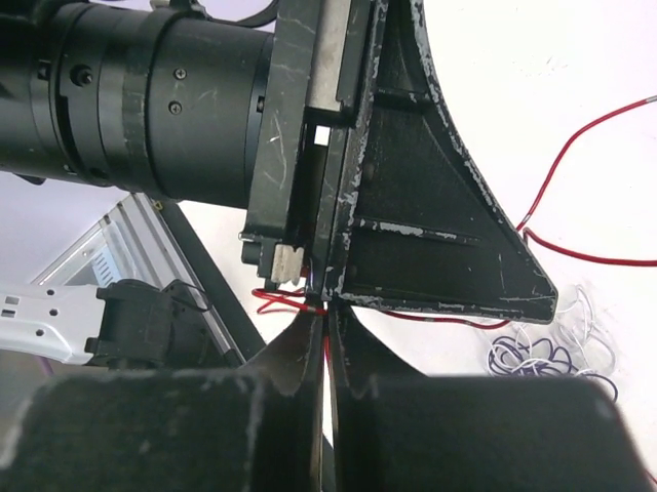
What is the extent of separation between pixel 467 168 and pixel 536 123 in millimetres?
398

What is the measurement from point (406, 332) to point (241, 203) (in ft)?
1.038

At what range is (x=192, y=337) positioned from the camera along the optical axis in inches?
17.56

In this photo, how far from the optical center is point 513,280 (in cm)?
13.1

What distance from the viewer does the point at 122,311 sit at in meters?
0.364

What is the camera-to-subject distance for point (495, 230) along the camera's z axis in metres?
0.128

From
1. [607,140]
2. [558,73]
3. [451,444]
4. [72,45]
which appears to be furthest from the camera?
[558,73]

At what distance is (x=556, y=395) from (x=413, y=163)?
98 mm

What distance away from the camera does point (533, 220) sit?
40.7 centimetres

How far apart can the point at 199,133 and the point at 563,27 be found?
553 millimetres

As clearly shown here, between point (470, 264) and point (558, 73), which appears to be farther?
point (558, 73)

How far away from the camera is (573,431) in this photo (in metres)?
0.031

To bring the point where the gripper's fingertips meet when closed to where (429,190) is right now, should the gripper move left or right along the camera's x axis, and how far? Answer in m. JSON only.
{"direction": "right", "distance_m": 0.032}

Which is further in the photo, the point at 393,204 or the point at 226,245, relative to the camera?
the point at 226,245

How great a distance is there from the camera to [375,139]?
0.391ft

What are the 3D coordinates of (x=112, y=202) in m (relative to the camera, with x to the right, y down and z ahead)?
(-0.351, -0.079, 0.643)

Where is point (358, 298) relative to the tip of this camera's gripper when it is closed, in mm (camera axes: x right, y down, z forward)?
(10, -4, -35)

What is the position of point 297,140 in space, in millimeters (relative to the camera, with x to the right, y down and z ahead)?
(-8, -27, 98)

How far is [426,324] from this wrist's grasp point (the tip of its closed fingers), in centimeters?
27.9

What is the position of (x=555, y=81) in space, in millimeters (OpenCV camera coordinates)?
(263, -198, 461)

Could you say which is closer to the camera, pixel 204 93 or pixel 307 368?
pixel 307 368

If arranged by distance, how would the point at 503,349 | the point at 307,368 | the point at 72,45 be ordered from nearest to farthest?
the point at 307,368
the point at 72,45
the point at 503,349

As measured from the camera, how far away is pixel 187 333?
0.439 m

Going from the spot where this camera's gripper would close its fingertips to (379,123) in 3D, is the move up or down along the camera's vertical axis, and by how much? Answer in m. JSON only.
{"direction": "up", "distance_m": 0.056}

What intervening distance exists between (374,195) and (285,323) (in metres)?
0.361

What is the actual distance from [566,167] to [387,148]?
1.249 feet

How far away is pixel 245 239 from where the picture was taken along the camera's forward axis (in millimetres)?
99
